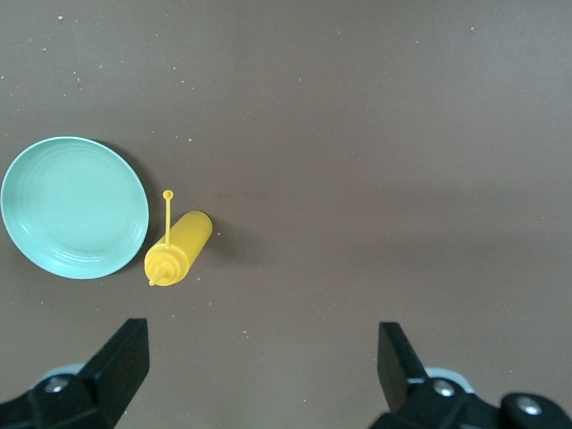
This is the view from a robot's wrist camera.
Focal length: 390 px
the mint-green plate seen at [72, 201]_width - 19.7 cm
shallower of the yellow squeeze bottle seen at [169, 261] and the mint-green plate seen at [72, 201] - the yellow squeeze bottle
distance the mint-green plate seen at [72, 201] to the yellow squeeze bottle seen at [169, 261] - 23.4 cm
